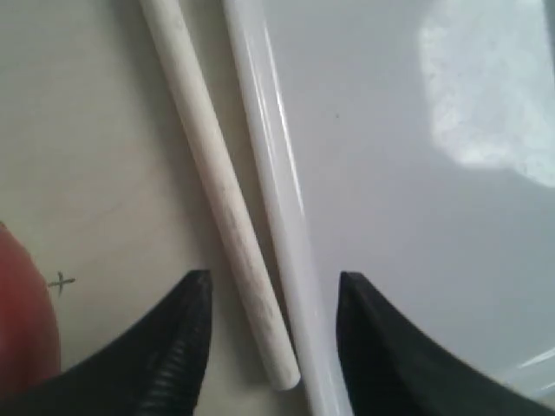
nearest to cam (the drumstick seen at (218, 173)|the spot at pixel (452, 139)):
the drumstick seen at (218, 173)
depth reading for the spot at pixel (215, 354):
18.4 cm
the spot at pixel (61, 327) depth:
16.5 cm
